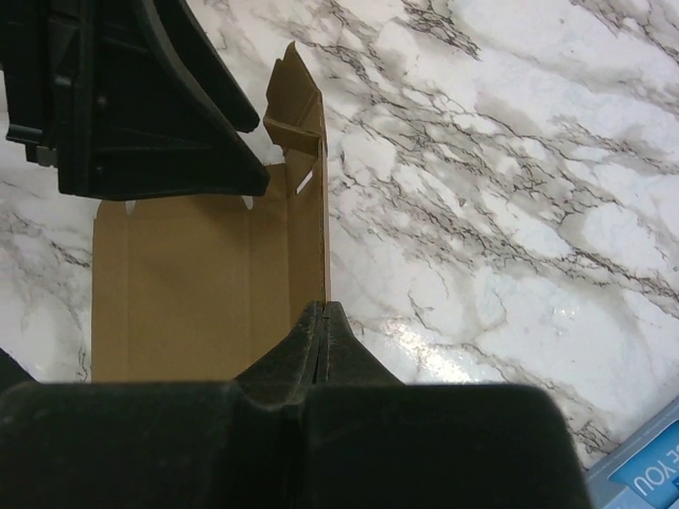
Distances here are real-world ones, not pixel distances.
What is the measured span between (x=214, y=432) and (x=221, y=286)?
235 mm

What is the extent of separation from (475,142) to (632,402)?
211 mm

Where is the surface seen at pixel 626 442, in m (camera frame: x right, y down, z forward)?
(0.188, 0.123, 0.273)

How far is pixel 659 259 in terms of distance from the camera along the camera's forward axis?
302 millimetres

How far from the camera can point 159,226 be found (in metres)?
0.271

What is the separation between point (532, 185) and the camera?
1.002 feet

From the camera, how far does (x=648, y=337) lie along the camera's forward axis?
0.290m

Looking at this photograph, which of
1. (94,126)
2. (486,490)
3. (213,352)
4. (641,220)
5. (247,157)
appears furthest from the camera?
(641,220)

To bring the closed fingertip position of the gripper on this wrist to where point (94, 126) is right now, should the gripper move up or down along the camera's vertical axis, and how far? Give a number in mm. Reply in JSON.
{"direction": "up", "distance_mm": 67}

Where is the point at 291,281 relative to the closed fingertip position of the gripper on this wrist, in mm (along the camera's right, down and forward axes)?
(-25, -5, 104)

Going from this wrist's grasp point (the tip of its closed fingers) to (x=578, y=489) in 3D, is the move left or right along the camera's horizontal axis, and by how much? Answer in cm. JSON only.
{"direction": "right", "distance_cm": 2.3}

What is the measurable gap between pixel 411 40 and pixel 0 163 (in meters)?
0.307

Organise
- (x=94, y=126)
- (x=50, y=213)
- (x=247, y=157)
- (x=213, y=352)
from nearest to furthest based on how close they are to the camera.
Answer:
(x=94, y=126)
(x=247, y=157)
(x=213, y=352)
(x=50, y=213)

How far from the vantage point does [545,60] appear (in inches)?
12.81

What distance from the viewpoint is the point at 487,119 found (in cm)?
31.2

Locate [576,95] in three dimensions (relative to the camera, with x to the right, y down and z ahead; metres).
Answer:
(0.183, -0.126, 0.322)

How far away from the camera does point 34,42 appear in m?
0.133

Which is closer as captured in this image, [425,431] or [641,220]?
[425,431]

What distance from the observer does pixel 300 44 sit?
313 mm

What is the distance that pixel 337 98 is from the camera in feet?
1.007

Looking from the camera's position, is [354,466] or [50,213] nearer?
[354,466]

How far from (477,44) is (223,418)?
35.9 cm

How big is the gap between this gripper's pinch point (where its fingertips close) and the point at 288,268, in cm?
11.3

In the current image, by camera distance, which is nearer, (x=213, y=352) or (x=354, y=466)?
(x=354, y=466)

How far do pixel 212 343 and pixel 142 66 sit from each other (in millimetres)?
157

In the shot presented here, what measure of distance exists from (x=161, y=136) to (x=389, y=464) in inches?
6.58

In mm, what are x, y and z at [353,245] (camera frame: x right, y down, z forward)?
(8, -8, 288)
